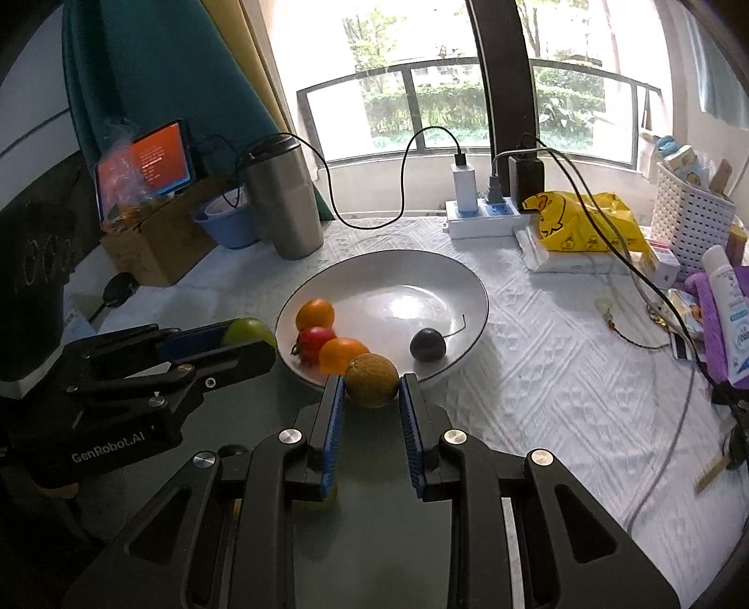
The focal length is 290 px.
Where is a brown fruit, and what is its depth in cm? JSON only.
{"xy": [373, 379], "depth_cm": 11.6}
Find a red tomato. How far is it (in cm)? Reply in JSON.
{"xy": [310, 339], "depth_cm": 21.2}
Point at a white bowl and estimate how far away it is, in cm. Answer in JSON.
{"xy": [388, 294], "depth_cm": 28.5}
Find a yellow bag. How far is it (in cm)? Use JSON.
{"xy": [565, 229], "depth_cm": 22.5}
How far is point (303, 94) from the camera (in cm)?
156.2
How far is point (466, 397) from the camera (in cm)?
18.6
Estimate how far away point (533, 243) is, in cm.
27.3
